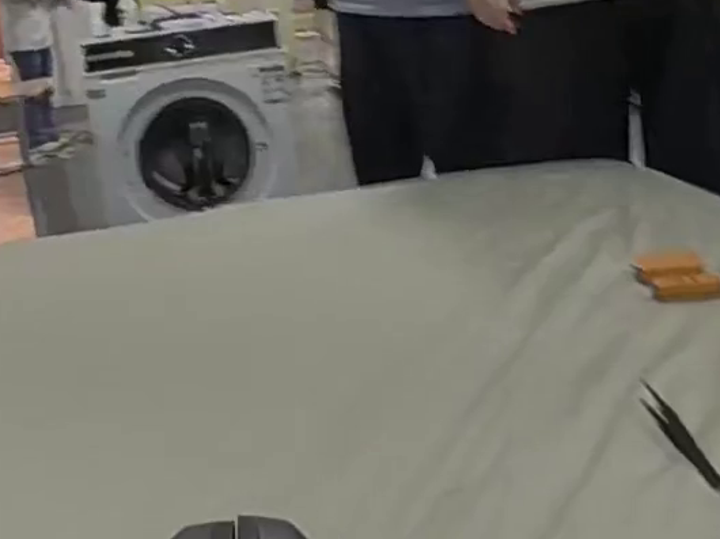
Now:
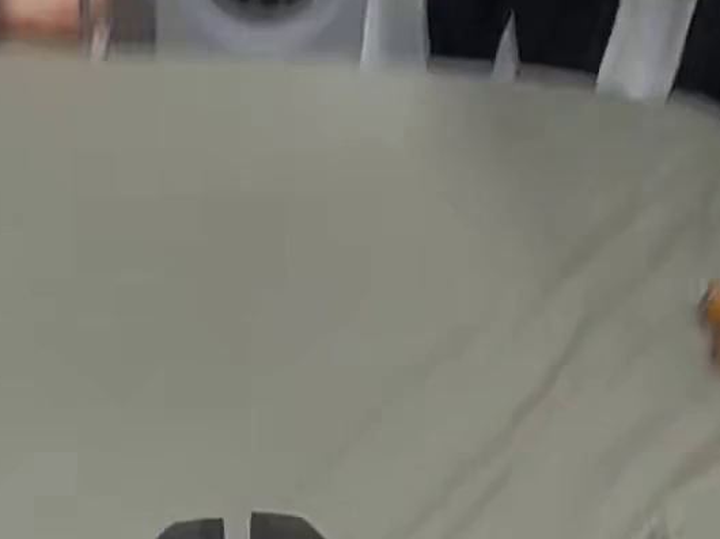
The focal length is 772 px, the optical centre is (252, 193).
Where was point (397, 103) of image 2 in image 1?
[338, 206]
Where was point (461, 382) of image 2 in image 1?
[458, 354]
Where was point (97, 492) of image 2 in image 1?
[196, 476]
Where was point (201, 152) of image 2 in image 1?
[199, 273]
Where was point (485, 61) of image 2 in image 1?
[411, 177]
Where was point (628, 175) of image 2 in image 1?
[551, 214]
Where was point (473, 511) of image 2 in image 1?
[497, 418]
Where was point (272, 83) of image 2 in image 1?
[240, 223]
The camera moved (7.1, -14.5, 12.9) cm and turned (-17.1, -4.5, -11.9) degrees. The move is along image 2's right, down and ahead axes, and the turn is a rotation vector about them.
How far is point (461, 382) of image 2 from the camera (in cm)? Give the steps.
Same point in image 1: (458, 354)
Lens distortion: too large to triangulate
Depth ≈ 51.1 cm
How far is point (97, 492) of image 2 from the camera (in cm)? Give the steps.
Same point in image 1: (196, 476)
Lens distortion: too large to triangulate
Depth ≈ 42.5 cm
